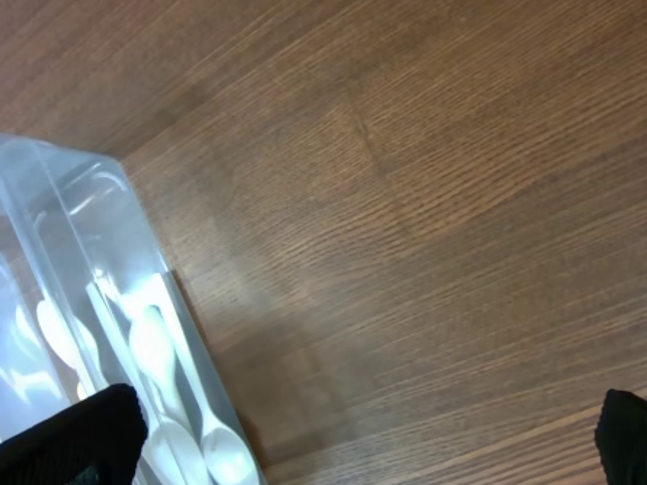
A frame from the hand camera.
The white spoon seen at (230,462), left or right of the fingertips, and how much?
Close to 9.4 cm to the left.
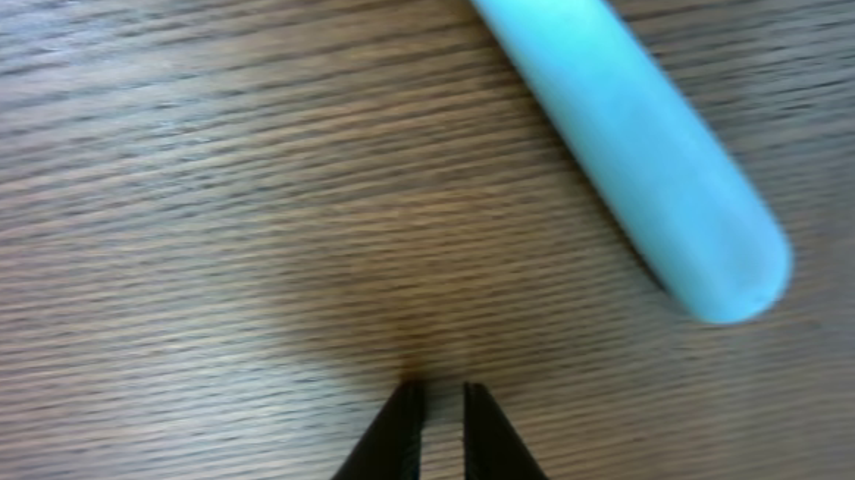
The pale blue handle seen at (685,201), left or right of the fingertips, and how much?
Close to 4.0 cm to the right.
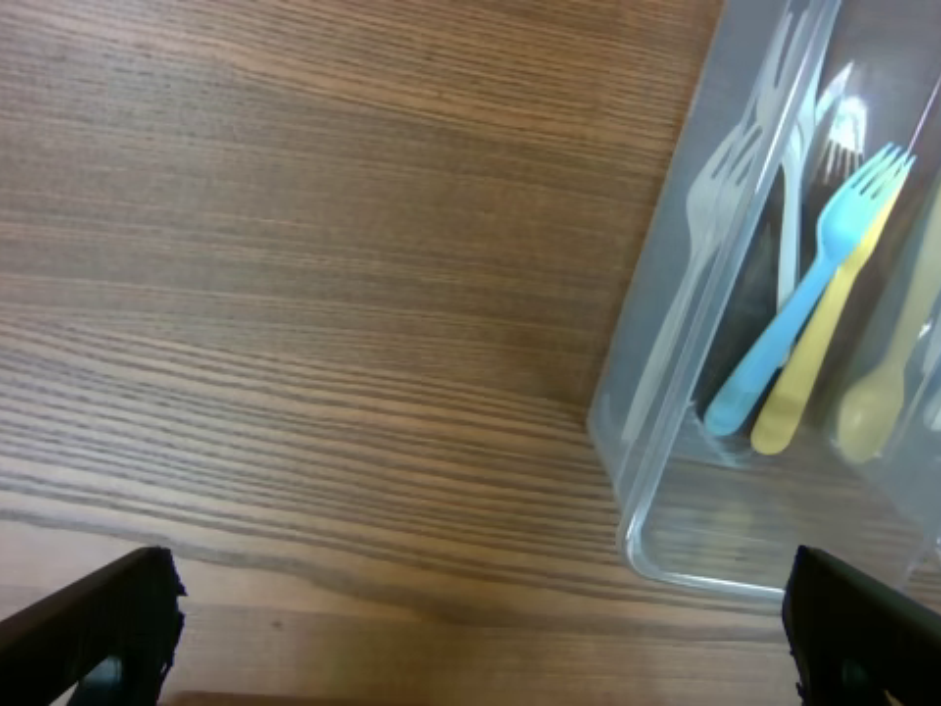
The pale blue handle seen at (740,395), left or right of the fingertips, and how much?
Close to 13.4 cm to the right.
